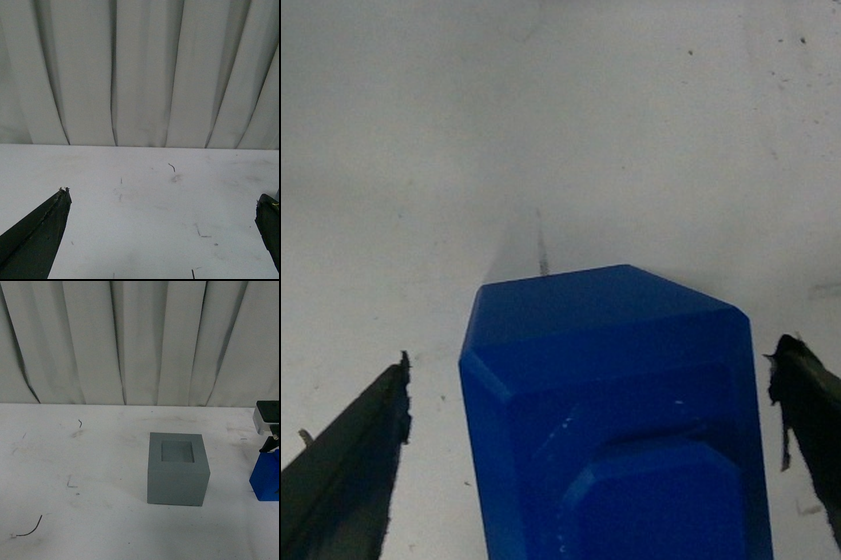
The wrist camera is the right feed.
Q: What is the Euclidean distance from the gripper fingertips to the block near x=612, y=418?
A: It measures 30 mm.
